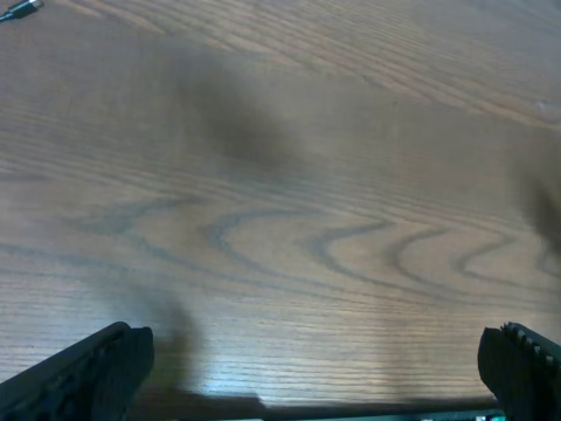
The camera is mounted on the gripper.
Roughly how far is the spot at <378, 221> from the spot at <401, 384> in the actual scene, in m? 0.18 meters
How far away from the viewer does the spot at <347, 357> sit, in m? 0.40 meters
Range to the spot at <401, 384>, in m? 0.41 meters
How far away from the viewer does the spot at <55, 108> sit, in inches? 15 inches
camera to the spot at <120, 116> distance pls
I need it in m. 0.40 meters
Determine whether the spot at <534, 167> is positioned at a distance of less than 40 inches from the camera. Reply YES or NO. YES
